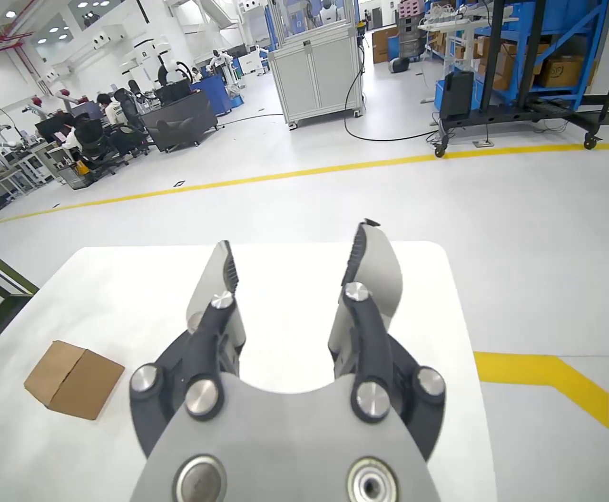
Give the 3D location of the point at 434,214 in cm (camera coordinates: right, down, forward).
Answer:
(78.7, -13.4, 127.5)

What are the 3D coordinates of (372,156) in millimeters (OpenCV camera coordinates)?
(640, -698, 1930)

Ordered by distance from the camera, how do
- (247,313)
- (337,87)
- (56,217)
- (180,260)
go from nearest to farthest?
(247,313)
(180,260)
(337,87)
(56,217)

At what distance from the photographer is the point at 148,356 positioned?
37.1cm

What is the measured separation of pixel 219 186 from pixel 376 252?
231.7 centimetres

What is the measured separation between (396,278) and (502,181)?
1766 mm

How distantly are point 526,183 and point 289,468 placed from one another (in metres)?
1.852

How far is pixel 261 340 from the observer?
1.129 feet

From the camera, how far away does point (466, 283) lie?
935 mm

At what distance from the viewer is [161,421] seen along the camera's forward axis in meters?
0.055

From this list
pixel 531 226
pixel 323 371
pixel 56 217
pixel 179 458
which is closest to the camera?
pixel 179 458

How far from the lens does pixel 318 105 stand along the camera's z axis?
2326mm

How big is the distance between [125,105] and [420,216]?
12.467 feet

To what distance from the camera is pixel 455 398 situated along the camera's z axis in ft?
0.748

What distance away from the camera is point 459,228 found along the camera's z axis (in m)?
1.157

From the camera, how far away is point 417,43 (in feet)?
11.692

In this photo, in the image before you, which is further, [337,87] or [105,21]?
[105,21]

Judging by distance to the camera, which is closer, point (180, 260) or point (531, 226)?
point (180, 260)

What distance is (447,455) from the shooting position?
0.197 m

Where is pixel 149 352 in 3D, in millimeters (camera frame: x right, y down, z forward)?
(-255, 199, 377)

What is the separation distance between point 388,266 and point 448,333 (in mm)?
267

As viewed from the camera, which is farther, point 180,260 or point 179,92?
point 179,92

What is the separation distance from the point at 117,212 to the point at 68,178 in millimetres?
1431
